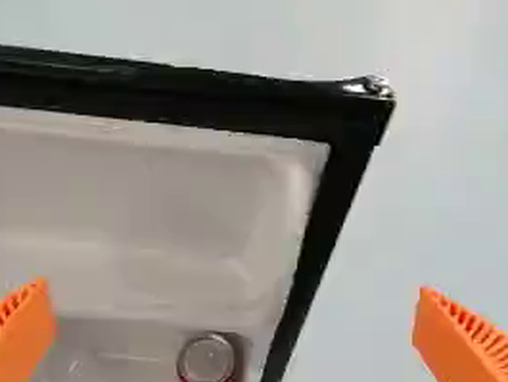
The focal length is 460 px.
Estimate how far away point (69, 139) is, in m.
0.308
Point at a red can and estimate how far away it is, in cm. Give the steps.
Location: (209, 358)
Opposite edges: (179, 377), (236, 377)
Size in the image = 236 - 179 = 57 px
Actual size ≈ 5.4 cm
Distance from the camera = focal length × actual size / size in the image = 460 × 5.4 / 57 = 43.6 cm
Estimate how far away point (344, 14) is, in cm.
237.5
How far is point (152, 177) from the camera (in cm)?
33.3
